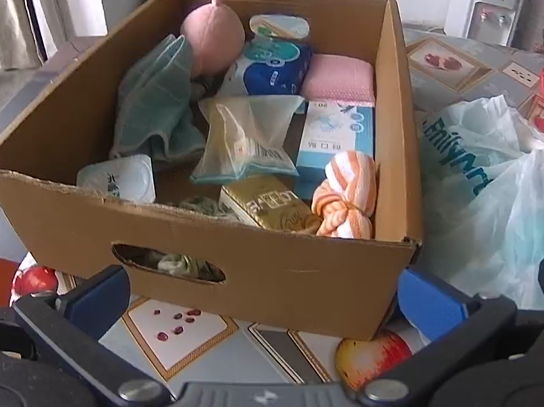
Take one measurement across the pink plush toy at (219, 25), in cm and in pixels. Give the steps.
Actual span: about 7.3 cm
Opposite edges: (182, 35), (240, 20)
Span in the image = sqrt((240 - 182)^2 + (35 - 20)^2) = 60 px
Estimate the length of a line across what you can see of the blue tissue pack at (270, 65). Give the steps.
Actual span: about 9.6 cm
Opposite edges: (231, 65), (309, 65)
Span in the image = 309 - 231 = 78 px
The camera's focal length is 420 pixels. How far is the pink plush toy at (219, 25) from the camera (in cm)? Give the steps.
Distance = focal length * actual span / span in the image = 420 * 7.3 / 60 = 51.1 cm
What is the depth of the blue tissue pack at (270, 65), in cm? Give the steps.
Distance = focal length * actual span / span in the image = 420 * 9.6 / 78 = 51.7 cm
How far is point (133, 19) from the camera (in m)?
0.443
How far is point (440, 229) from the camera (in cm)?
30.9
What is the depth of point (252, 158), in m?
0.381
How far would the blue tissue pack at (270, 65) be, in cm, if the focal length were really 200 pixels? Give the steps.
Distance = focal length * actual span / span in the image = 200 * 9.6 / 78 = 24.6 cm
